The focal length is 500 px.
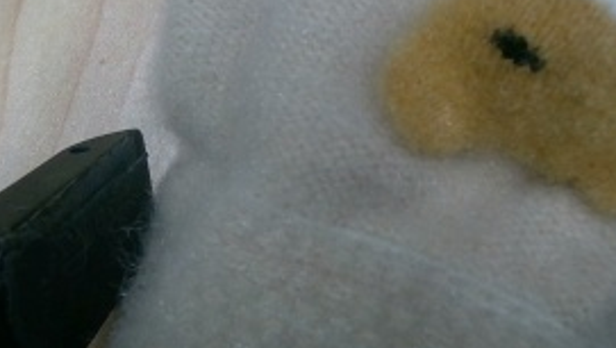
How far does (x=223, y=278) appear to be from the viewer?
0.172ft

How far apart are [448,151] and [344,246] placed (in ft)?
0.054

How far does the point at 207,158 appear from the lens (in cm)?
6.4

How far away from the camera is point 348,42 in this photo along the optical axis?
6.0 centimetres

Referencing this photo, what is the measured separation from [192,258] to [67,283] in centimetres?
2.2

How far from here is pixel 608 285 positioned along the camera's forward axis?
47 mm

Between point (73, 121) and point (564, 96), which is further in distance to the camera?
point (73, 121)

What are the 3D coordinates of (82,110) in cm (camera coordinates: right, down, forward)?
(-4.5, -1.3, 10.4)

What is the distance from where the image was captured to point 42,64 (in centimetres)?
10.7

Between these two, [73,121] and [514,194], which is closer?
[514,194]

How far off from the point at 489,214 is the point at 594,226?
11 millimetres

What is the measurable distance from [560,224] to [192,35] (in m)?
0.055

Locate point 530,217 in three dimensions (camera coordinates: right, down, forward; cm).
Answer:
(2.5, 0.5, 5.3)

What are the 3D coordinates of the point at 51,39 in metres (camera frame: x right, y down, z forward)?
(-0.053, -0.028, 0.108)

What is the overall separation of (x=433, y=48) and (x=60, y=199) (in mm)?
50

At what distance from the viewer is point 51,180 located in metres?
0.071

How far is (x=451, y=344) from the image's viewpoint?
4.7 cm

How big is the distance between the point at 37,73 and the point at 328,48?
0.242ft

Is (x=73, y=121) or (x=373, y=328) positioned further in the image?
(x=73, y=121)

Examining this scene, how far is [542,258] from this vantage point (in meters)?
0.047

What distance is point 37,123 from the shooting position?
10.5 cm
